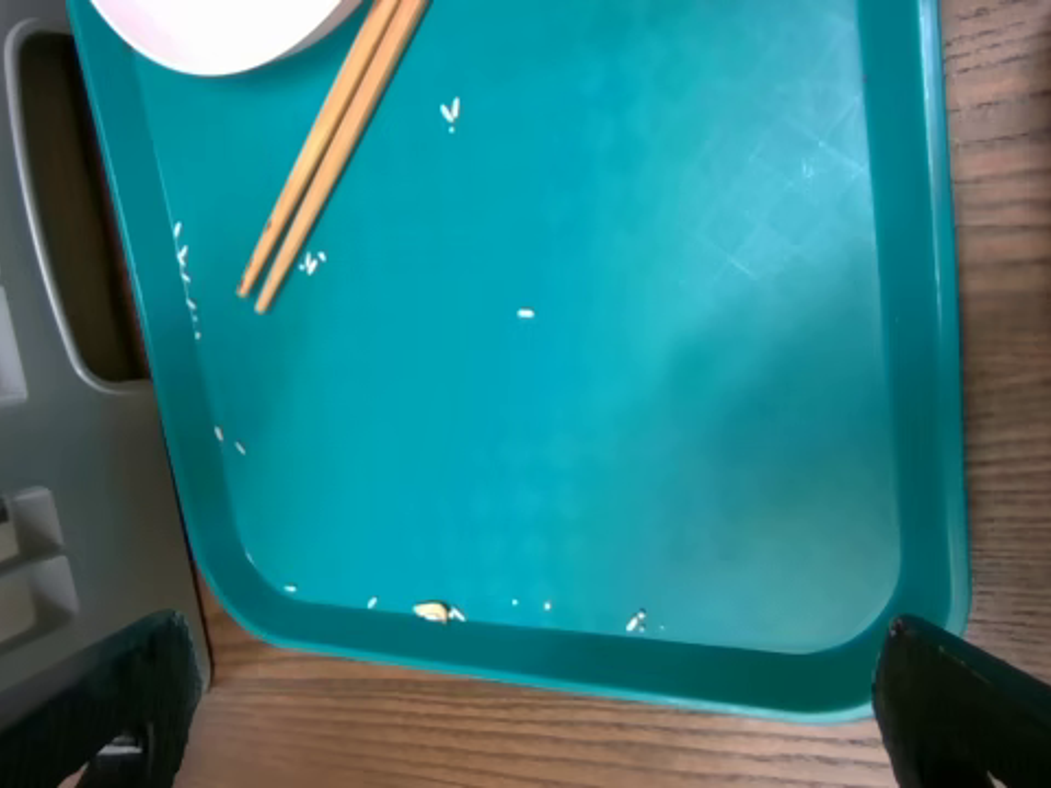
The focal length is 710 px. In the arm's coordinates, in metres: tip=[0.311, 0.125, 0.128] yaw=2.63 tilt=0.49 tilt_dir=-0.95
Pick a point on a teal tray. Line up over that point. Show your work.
Teal tray: pixel (666, 452)
Spot straight below the gripper: (728, 418)
Offset right in the picture ~ -0.018 m
Offset up in the picture ~ -0.013 m
Picture right, in the arm's axes = (cos(yaw), sin(yaw)) = (cos(2.63), sin(2.63)) = (-0.872, 0.490)
Picture up, in the arm's axes = (-sin(yaw), cos(yaw)) = (-0.490, -0.872)
Move = offset right * picture right + offset up * picture up = -0.018 * (-0.872, 0.490) + (-0.013) * (-0.490, -0.872) = (0.022, 0.003) m
Goal = tip + move = (0.311, 0.125) + (0.022, 0.003) = (0.333, 0.128) m
Distance to move = sqrt(0.022**2 + 0.003**2) = 0.022 m
Already lined up (within 0.02 m)? 0.022 >= 0.02, so no
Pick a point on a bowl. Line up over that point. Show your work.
Bowl: pixel (204, 36)
Spot straight below the gripper: (728, 418)
Offset right in the picture ~ -0.194 m
Offset up in the picture ~ 0.124 m
Picture right, in the arm's axes = (cos(yaw), sin(yaw)) = (cos(2.63), sin(2.63)) = (-0.872, 0.490)
Picture up, in the arm's axes = (-sin(yaw), cos(yaw)) = (-0.490, -0.872)
Move = offset right * picture right + offset up * picture up = -0.194 * (-0.872, 0.490) + 0.124 * (-0.490, -0.872) = (0.108, -0.203) m
Goal = tip + move = (0.311, 0.125) + (0.108, -0.203) = (0.419, -0.078) m
Distance to move = sqrt(0.108**2 + (-0.203)**2) = 0.230 m
Already lined up (within 0.02 m)? 0.230 >= 0.02, so no
